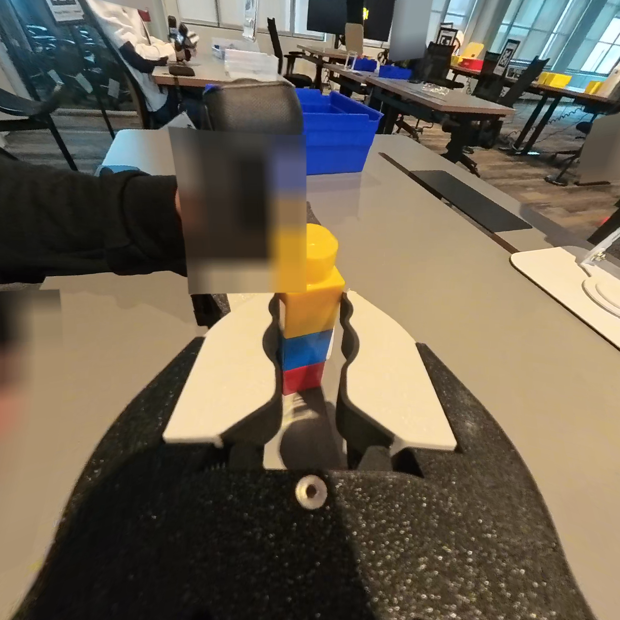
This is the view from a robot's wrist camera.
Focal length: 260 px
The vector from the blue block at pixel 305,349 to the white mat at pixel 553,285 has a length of 0.366 meters.
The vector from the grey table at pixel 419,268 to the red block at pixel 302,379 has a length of 0.234 meters.
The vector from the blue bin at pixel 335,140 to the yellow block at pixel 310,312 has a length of 0.456 meters.
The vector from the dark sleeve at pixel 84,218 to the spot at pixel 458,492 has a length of 0.336 meters.
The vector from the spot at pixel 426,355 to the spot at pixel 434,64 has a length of 4.694 meters.
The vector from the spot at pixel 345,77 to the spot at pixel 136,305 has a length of 4.186 meters.
